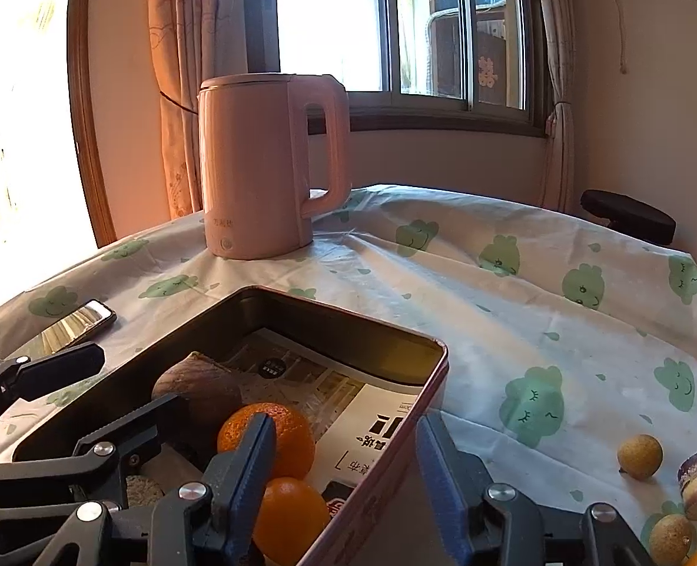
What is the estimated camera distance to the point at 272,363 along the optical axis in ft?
0.772

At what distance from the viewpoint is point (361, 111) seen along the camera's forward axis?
1.243 metres

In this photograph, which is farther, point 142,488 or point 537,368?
point 537,368

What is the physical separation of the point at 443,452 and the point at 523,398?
0.137 meters

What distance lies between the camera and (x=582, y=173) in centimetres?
199.3

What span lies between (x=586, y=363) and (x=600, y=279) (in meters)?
0.110

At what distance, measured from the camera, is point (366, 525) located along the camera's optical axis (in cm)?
12.0

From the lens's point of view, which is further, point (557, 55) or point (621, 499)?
point (557, 55)

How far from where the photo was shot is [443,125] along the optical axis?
4.740 feet

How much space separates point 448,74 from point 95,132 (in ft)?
5.008

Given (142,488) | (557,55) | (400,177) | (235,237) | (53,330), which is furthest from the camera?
(557,55)

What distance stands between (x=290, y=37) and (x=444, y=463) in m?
1.356

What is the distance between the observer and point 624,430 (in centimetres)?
16.2

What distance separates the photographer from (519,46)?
5.459ft

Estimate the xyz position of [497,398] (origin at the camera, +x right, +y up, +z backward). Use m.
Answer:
(0.092, -0.069, -0.200)

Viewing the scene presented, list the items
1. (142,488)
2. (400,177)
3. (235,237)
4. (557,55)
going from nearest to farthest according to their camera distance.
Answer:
1. (142,488)
2. (235,237)
3. (400,177)
4. (557,55)

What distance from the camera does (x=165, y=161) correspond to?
0.879m

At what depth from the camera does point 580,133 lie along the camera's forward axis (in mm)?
1911

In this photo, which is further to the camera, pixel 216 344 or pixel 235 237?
pixel 235 237

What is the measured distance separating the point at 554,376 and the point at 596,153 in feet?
7.939

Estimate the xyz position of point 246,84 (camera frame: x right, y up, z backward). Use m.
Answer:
(-0.104, 0.210, -0.326)

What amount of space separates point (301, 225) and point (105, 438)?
0.349 m

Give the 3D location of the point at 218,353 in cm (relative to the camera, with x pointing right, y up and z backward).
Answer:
(-9.1, -4.7, -23.7)
